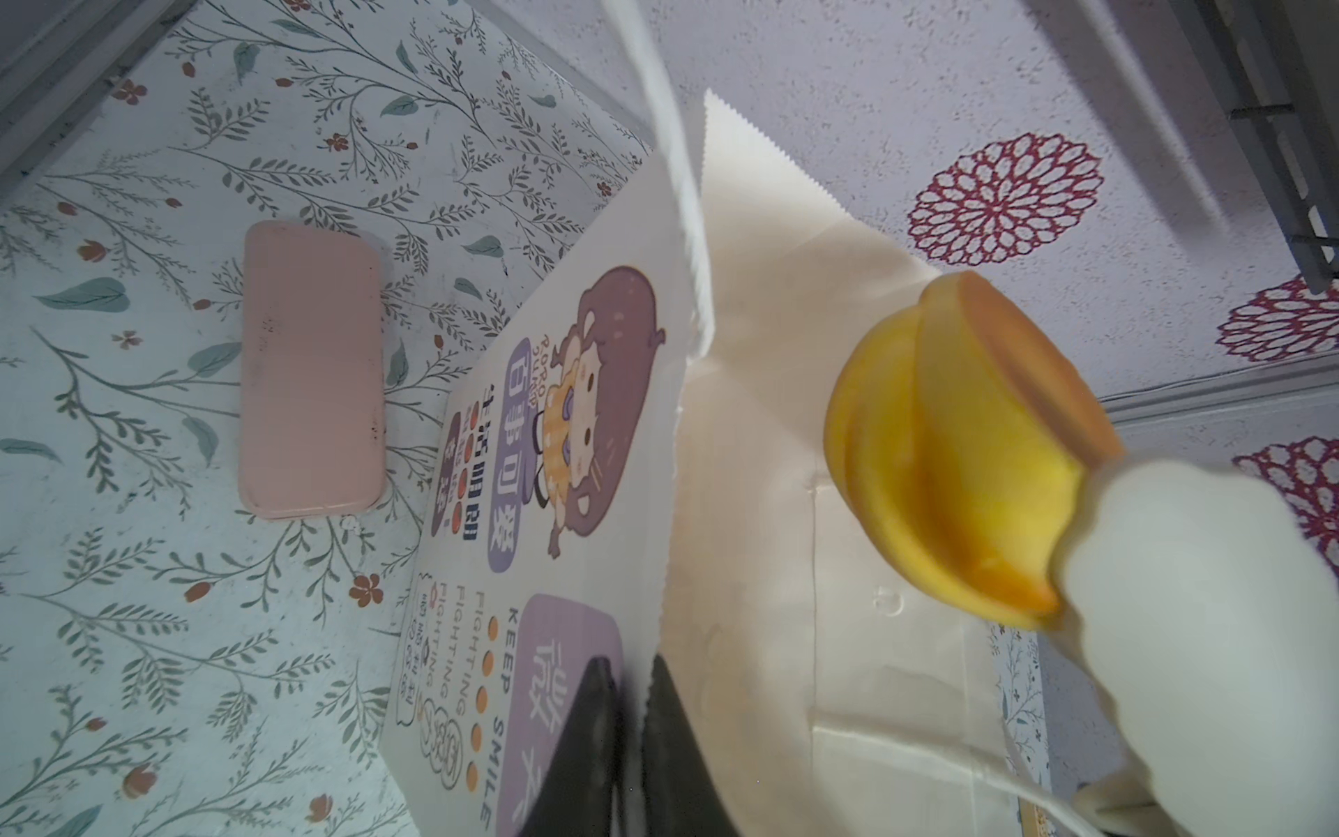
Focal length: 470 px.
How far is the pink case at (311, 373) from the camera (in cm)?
26.5
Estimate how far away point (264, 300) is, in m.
0.267
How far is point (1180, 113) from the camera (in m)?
0.413
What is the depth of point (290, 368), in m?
0.266
